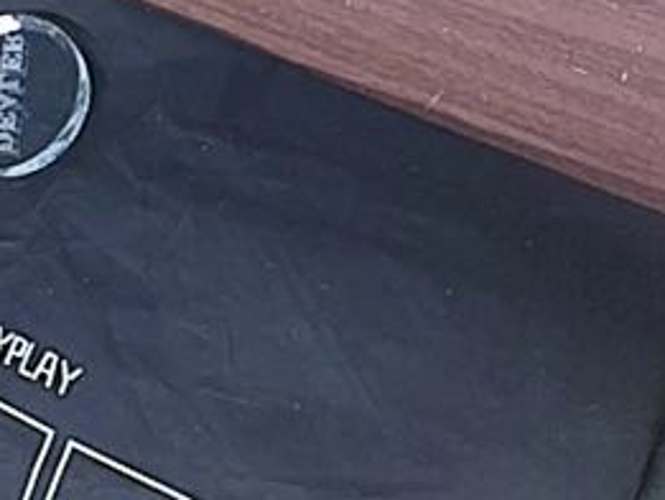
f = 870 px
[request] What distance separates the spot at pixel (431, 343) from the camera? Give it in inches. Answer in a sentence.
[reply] Relative to the camera, the spot at pixel (431, 343) sits at a depth of 10.6 in.
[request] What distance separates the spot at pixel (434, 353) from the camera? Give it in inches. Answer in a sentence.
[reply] Relative to the camera, the spot at pixel (434, 353) sits at a depth of 10.6 in.
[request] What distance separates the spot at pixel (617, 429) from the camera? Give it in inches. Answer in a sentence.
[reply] Relative to the camera, the spot at pixel (617, 429) sits at a depth of 10.0 in.
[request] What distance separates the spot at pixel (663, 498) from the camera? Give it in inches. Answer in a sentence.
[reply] Relative to the camera, the spot at pixel (663, 498) sits at a depth of 9.9 in.
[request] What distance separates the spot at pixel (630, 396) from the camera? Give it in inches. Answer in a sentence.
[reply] Relative to the camera, the spot at pixel (630, 396) sits at a depth of 10.0 in.
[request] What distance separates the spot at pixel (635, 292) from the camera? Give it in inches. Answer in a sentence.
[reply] Relative to the camera, the spot at pixel (635, 292) sits at a depth of 10.3 in.
